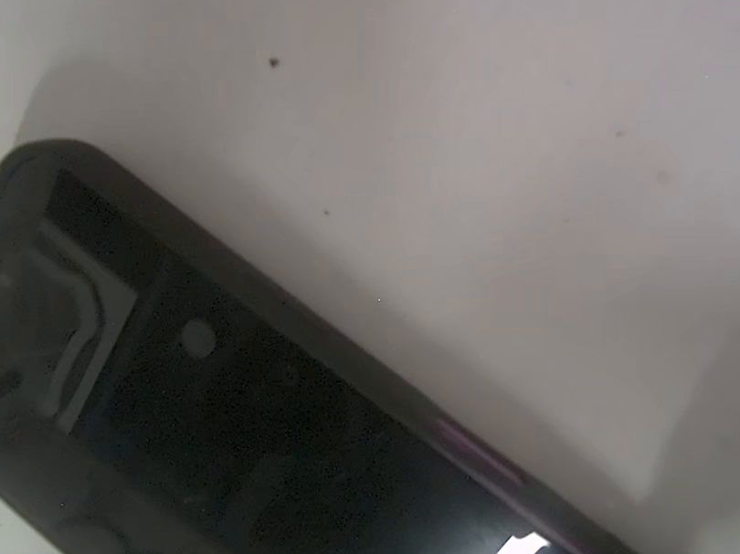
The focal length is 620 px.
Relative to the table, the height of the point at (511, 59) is 0 inches.
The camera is 4 inches above the table.
